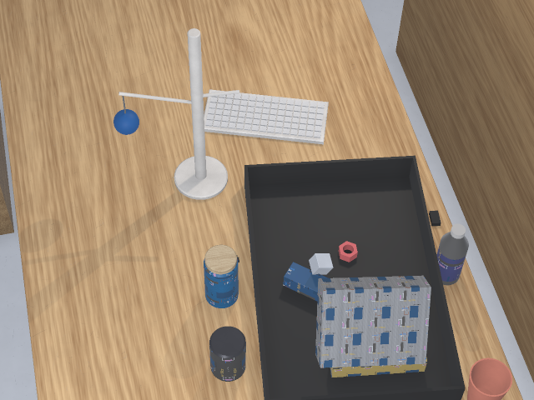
What's the camera's distance to the spot at pixel column 252, row 390, in m? Return JSON.
Answer: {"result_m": 2.23}
What's the camera's distance to the jar at pixel column 221, row 276, in m? Return JSON.
Answer: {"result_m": 2.24}
What's the camera's distance to the spot at pixel column 370, row 327, in m? Return JSON.
Answer: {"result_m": 2.14}
